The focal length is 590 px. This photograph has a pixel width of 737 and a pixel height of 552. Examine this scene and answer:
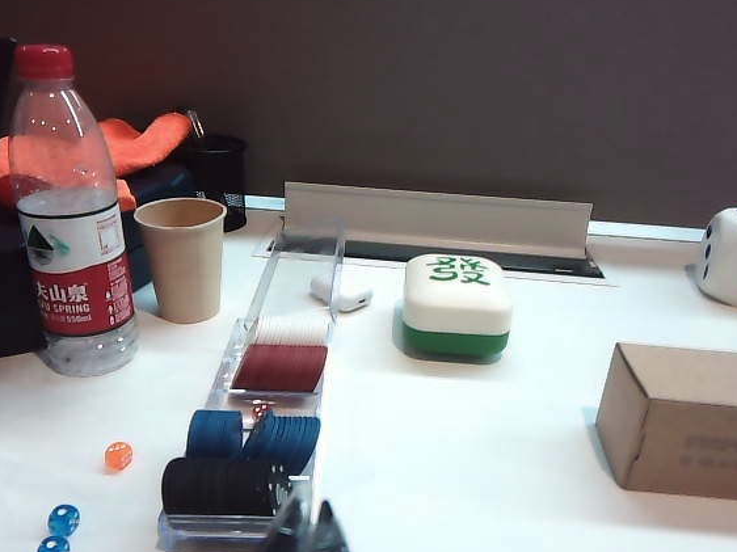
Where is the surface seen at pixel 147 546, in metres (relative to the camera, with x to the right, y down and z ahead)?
(-0.116, 0.142, 0.311)

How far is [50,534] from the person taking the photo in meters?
0.315

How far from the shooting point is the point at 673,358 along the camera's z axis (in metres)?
0.376

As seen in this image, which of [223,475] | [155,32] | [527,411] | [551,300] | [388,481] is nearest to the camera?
[223,475]

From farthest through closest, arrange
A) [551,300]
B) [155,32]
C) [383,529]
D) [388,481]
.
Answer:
[155,32] → [551,300] → [388,481] → [383,529]

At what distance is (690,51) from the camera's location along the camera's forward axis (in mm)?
655

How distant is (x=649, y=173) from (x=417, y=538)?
56.8cm

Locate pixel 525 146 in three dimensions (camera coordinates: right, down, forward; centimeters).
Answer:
(18.8, -15.5, 71.8)

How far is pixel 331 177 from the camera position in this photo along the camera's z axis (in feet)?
2.490

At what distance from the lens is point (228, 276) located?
2.002ft

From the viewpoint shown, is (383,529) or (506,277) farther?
(506,277)

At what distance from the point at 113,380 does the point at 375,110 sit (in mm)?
437

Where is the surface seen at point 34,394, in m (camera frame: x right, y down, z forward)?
(-0.237, 0.084, 0.422)

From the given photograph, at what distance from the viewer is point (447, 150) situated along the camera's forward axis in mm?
729

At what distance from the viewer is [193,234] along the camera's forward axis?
0.480 m

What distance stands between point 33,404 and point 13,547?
0.128 m

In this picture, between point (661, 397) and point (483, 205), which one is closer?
point (661, 397)

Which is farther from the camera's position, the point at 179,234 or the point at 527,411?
the point at 179,234

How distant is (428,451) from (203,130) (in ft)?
1.725

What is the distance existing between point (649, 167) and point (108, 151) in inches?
23.52

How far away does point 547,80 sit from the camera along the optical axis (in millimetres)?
683

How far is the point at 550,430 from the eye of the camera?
0.409 metres

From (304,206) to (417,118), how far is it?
0.173m
